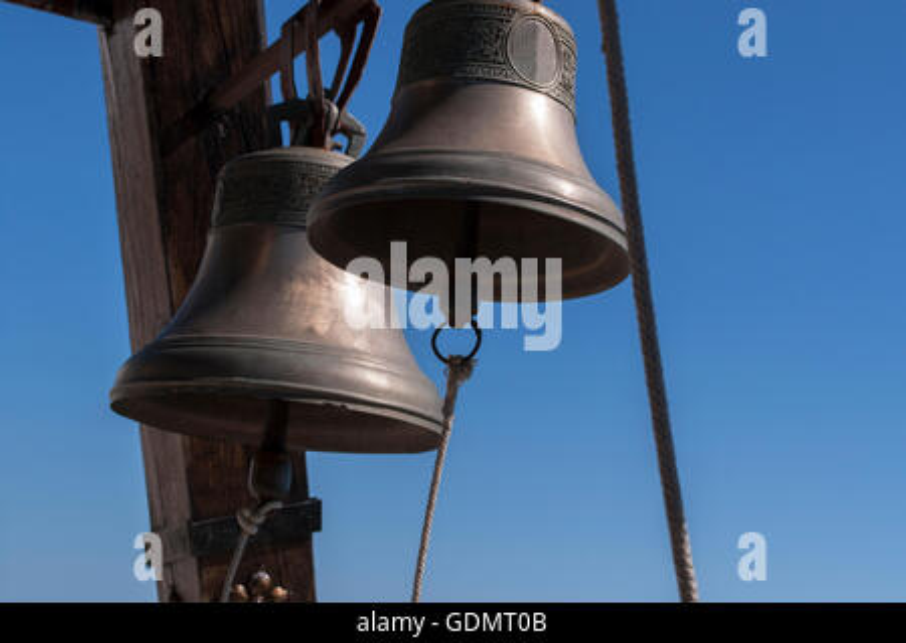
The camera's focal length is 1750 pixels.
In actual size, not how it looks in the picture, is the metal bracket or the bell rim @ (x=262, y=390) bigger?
Between the metal bracket and the bell rim @ (x=262, y=390), the one that would be longer end to end is the bell rim.
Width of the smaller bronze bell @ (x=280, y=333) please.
Side to side, the width of the smaller bronze bell @ (x=280, y=333) is about 0.32 m.
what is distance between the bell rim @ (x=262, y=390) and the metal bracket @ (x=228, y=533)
Measured point to point, the bell rim @ (x=262, y=390) and the metal bracket @ (x=228, y=533) are 0.57 m apart.
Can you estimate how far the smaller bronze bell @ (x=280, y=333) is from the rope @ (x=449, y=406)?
The estimated distance from the smaller bronze bell @ (x=280, y=333) to the rope @ (x=449, y=406) is 0.19 m.
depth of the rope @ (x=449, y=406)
In this image, the depth of the rope @ (x=449, y=406) is roughly 1.82 m.
